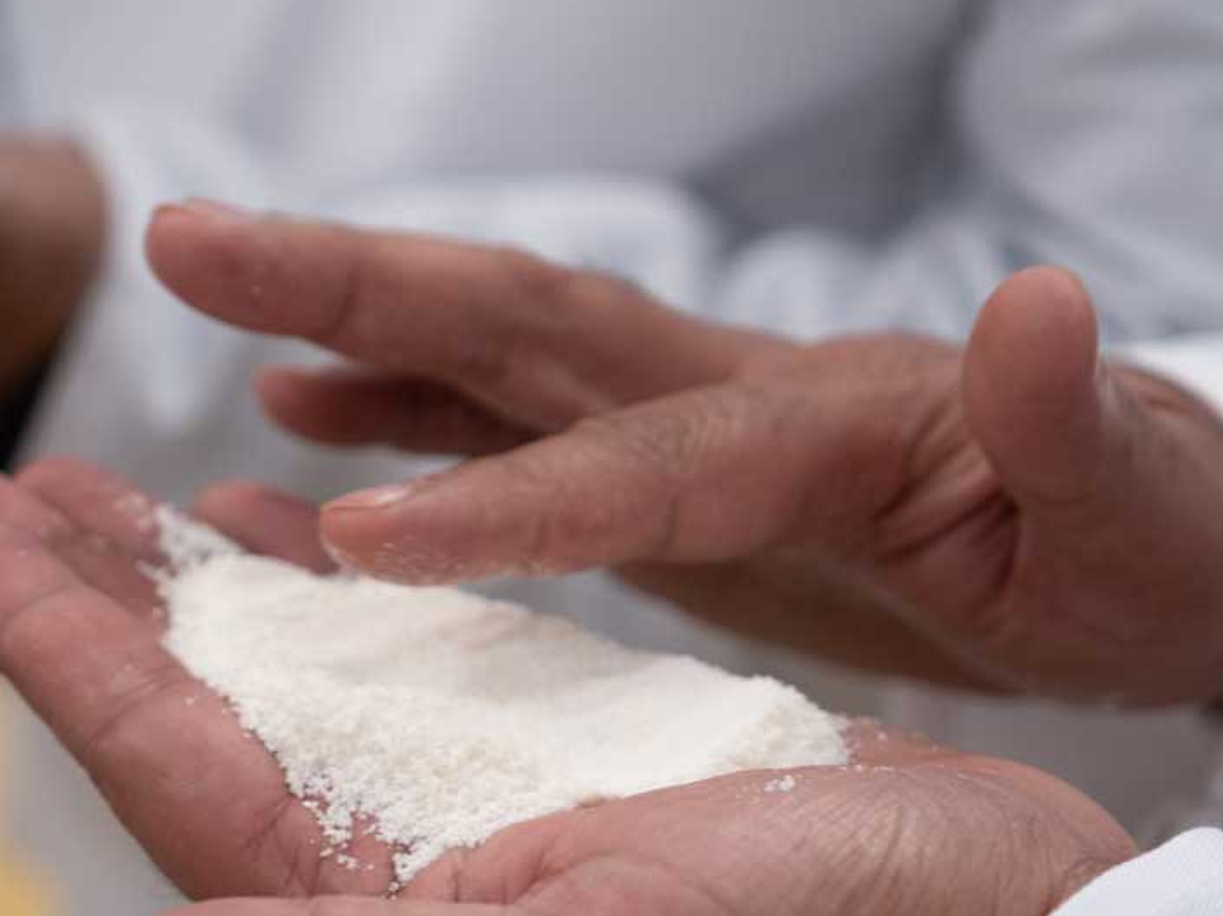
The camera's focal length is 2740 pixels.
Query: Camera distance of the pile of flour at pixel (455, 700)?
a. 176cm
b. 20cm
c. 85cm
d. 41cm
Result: d
